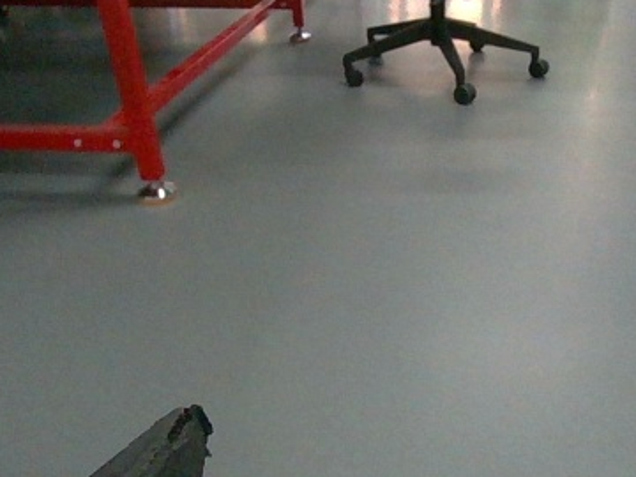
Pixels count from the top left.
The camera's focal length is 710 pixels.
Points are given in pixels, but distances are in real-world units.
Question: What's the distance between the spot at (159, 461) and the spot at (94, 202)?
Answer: 1561 mm

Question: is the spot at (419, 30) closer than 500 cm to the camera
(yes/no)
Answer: Yes

